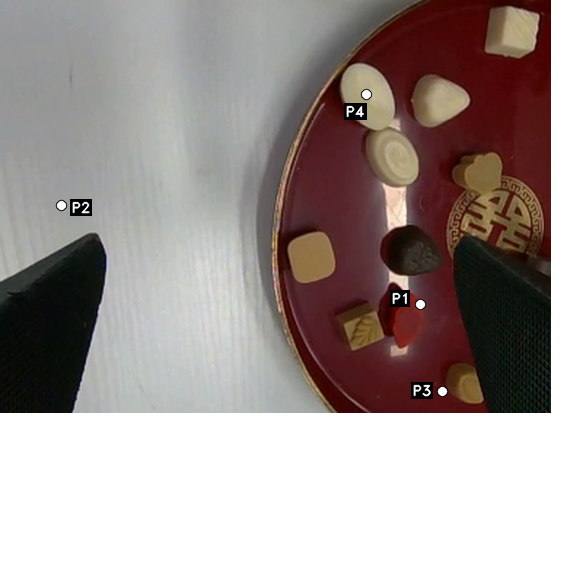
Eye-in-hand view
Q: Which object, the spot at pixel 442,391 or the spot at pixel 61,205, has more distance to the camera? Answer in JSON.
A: {"answer": "spot at pixel 442,391"}
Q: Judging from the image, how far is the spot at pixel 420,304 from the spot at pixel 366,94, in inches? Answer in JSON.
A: {"answer_in": 5.1}
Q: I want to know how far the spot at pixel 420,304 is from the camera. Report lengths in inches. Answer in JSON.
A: {"answer_in": 13.5}
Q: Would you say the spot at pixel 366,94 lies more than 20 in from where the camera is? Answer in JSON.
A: {"answer": false}
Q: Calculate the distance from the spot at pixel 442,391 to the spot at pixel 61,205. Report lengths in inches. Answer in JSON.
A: {"answer_in": 10.1}
